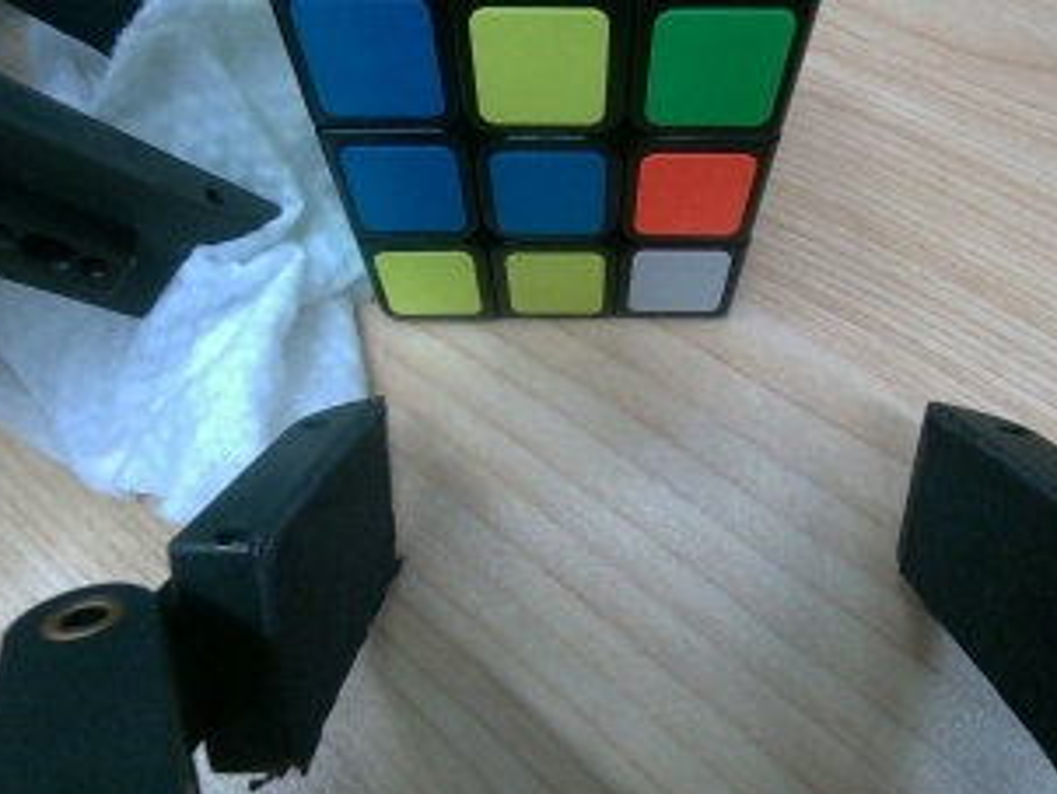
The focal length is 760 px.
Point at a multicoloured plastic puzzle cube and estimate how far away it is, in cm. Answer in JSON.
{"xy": [551, 131], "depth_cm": 8.9}
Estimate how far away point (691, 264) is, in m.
0.110
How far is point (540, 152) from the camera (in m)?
0.092
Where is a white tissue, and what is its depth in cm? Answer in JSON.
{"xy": [155, 400], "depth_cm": 11.2}
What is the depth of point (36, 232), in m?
0.101
